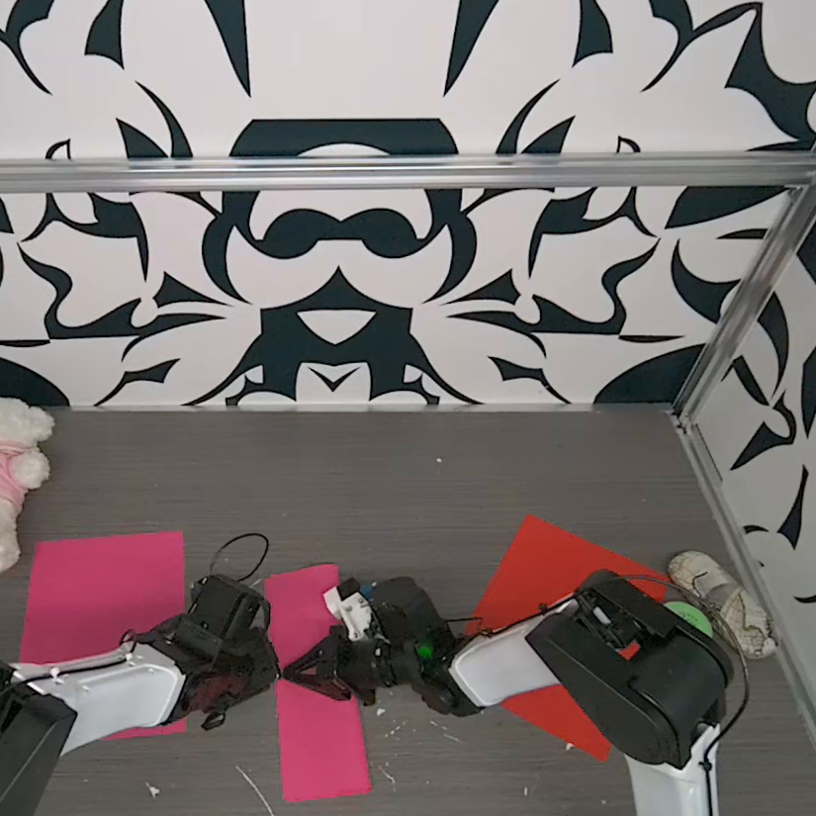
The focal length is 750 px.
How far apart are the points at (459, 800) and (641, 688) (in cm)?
38.5
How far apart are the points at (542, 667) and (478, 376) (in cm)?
72.9
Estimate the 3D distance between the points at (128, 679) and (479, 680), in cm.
32.9
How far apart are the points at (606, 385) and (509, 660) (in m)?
0.744
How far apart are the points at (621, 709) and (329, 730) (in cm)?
42.8
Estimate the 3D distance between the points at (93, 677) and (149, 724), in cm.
10.5
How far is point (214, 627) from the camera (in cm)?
73.9
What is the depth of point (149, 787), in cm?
85.5
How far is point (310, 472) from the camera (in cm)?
115.4
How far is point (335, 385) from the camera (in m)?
1.243
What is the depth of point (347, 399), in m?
1.259
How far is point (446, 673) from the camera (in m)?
0.749
